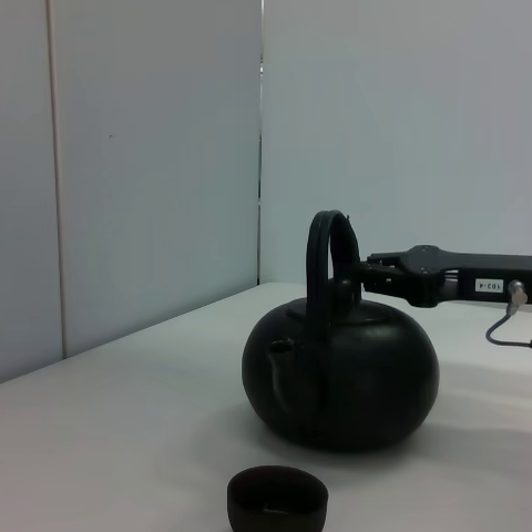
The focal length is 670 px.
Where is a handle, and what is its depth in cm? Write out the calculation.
Location: (326, 299)
Edge pixels: (333, 211), (333, 315)
Apparent size = 315 - 211 = 104 px
Physical size ~ 6.9 cm
Distance from the camera = focal length * physical size / apparent size = 670 * 6.9 / 104 = 44.5 cm
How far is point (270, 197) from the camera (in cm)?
95.0
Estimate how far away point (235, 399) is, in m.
0.538
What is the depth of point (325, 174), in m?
0.909
